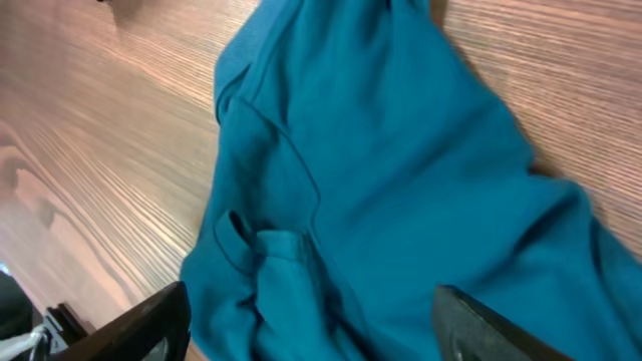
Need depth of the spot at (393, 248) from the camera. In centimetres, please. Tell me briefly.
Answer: Relative to the camera, the spot at (393, 248) sits at a depth of 21.7cm.
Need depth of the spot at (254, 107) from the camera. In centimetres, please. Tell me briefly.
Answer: Relative to the camera, the spot at (254, 107) sits at a depth of 26.2cm.
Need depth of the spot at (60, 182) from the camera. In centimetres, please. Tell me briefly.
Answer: Relative to the camera, the spot at (60, 182) sits at a depth of 44.0cm.
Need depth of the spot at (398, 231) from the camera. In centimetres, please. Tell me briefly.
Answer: Relative to the camera, the spot at (398, 231) sits at a depth of 21.7cm.
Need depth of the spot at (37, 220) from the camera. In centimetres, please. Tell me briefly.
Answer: Relative to the camera, the spot at (37, 220) sits at a depth of 47.7cm.
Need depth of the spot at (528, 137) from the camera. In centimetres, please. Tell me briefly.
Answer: Relative to the camera, the spot at (528, 137) sits at a depth of 18.7cm.
